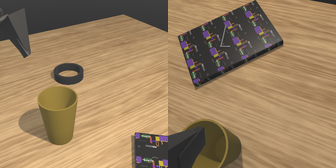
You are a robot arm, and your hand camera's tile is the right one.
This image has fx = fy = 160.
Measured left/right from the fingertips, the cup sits 4.6 inches to the left.
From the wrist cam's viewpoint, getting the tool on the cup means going down.
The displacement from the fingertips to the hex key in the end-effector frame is 5.2 inches to the left, 2.9 inches up and 13.0 inches forward.
